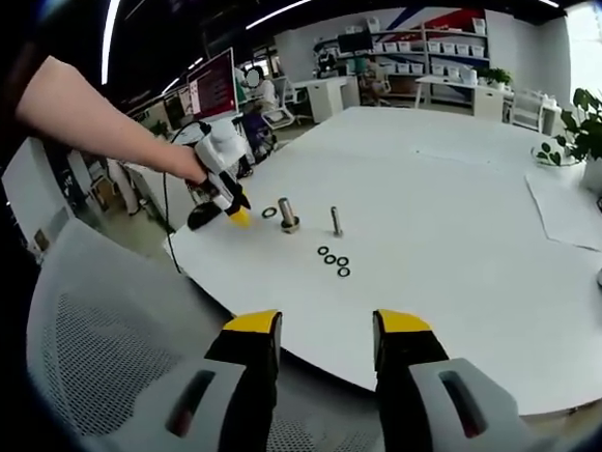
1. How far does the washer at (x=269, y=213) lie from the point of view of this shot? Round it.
Looks like 19 inches.
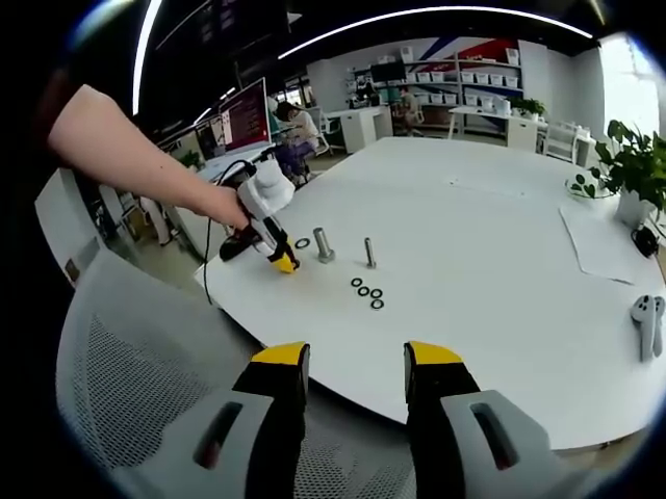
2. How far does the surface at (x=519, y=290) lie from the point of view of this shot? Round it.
Looks like 10 inches.
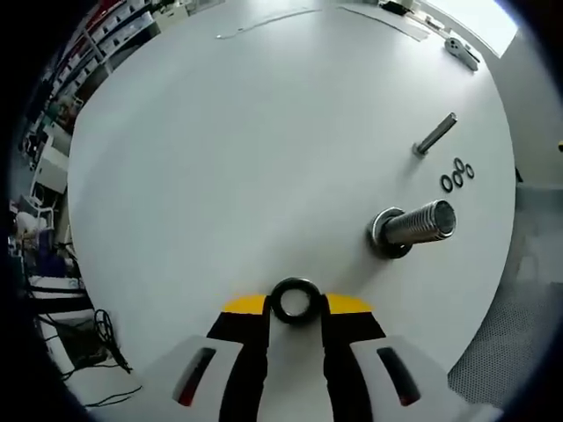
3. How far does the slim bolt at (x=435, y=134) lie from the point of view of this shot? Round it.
Looks like 5 inches.
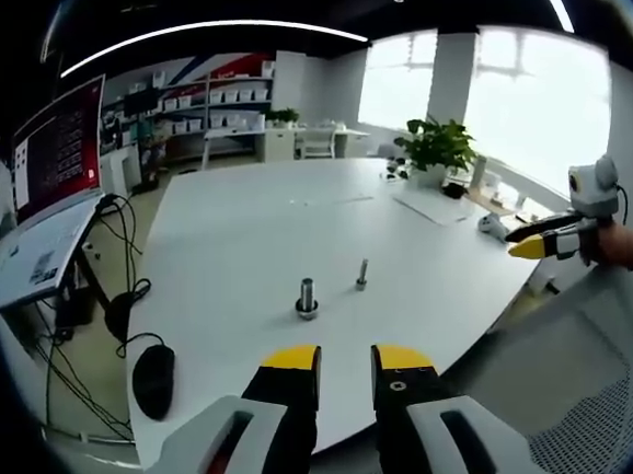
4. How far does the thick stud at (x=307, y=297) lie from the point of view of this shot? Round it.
Looks like 13 inches.
